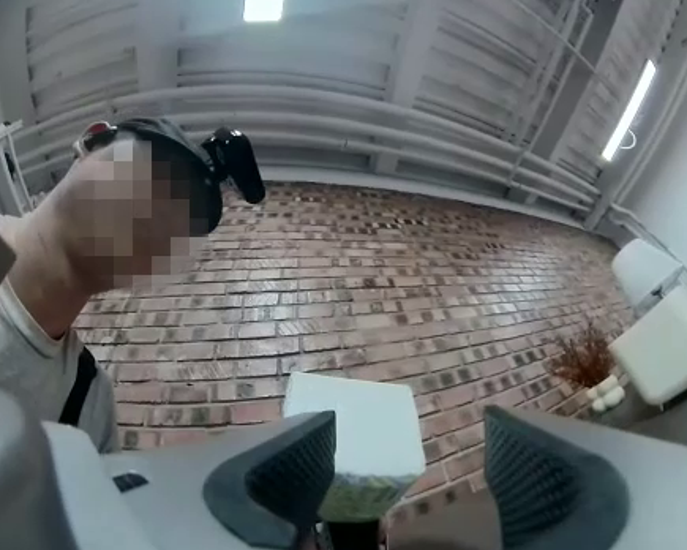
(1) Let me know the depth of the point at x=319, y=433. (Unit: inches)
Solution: 3.2 in
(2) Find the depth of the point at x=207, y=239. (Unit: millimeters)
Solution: 902 mm
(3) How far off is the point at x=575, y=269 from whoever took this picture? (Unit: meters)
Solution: 1.110 m
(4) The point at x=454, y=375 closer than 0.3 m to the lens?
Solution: nope
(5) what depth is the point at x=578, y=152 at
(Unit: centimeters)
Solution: 140.5 cm
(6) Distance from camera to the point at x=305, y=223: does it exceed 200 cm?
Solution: nope
